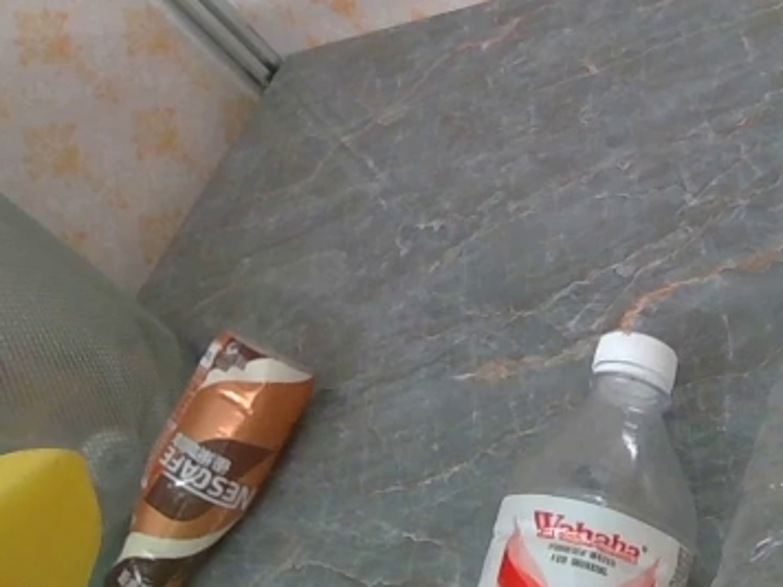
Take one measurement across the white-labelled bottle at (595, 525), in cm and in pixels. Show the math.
Physical size ~ 6.7 cm
Endpoints: (500, 507), (694, 544)
Size in the image = sqrt((694 - 500)**2 + (544 - 507)**2) = 197 px
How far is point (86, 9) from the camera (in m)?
0.742
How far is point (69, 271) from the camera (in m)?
0.488
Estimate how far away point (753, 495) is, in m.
0.258
